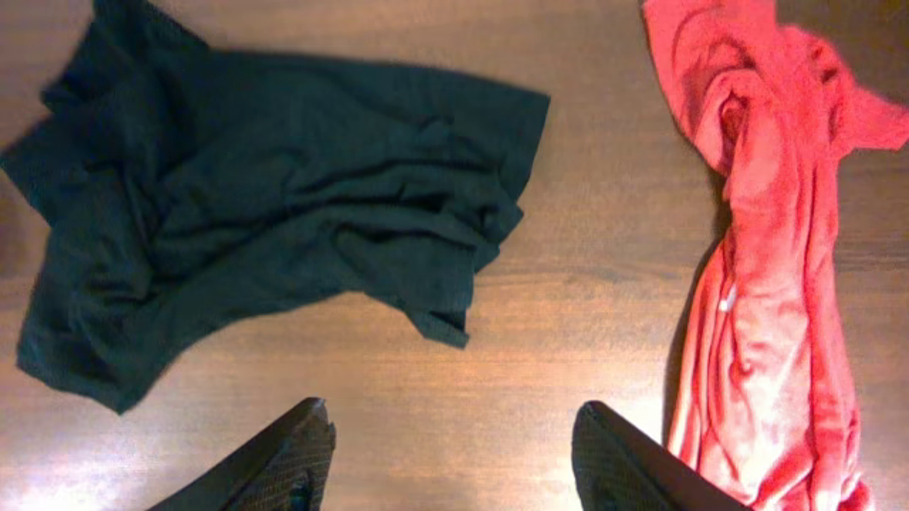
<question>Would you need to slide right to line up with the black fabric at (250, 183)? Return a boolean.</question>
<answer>False</answer>
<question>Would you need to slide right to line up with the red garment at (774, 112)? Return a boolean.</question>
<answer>True</answer>
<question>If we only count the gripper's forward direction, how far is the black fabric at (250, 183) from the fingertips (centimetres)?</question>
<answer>Roughly 38 cm.</answer>
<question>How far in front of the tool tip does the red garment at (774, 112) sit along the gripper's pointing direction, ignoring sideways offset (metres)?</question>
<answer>Roughly 0.34 m.</answer>
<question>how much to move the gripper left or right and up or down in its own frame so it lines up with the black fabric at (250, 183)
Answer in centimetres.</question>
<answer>Left: 21 cm / down: 6 cm.</answer>
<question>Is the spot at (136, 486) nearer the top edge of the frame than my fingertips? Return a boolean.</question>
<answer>False.</answer>
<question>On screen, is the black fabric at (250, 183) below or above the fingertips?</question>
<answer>Above.</answer>
